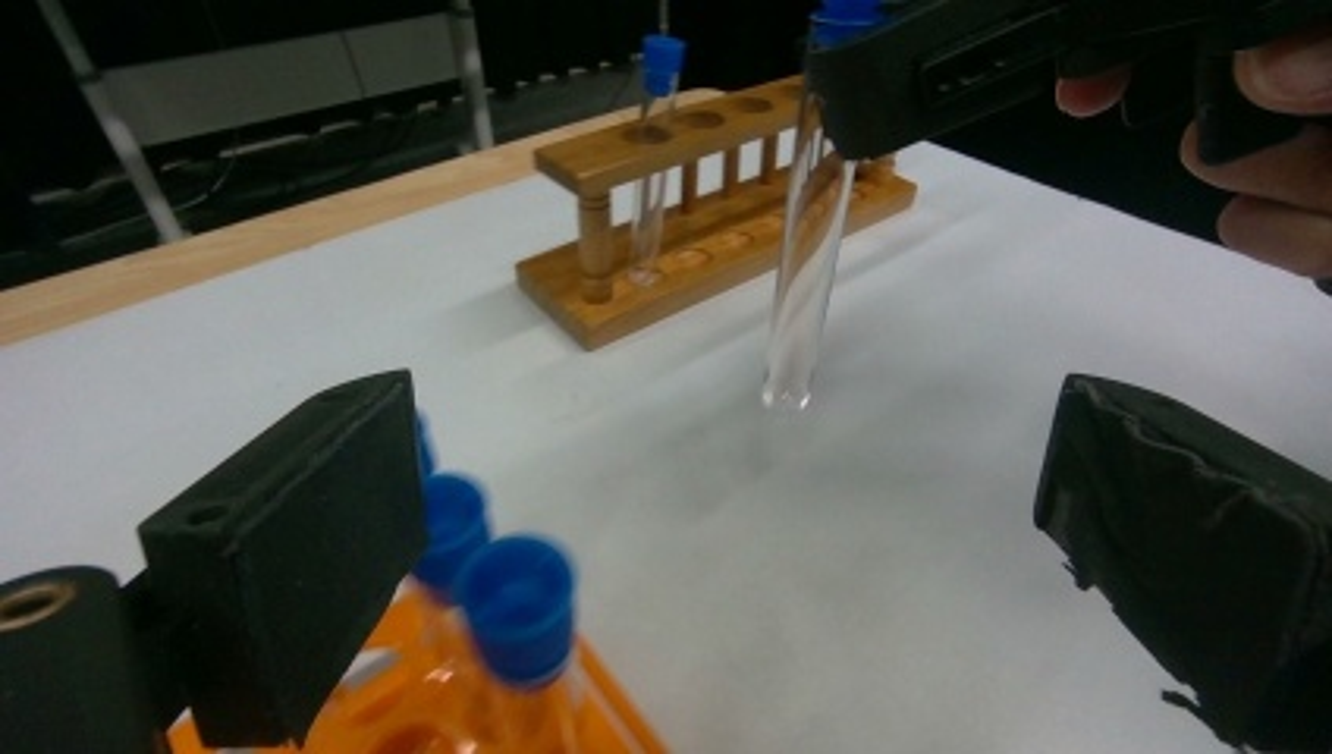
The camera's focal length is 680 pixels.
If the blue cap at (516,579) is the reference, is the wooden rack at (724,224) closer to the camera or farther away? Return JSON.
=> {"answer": "farther"}
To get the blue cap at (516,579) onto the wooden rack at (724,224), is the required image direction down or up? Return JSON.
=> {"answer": "up"}
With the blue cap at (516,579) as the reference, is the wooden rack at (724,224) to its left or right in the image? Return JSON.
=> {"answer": "right"}
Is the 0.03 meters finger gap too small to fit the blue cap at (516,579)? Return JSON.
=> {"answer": false}
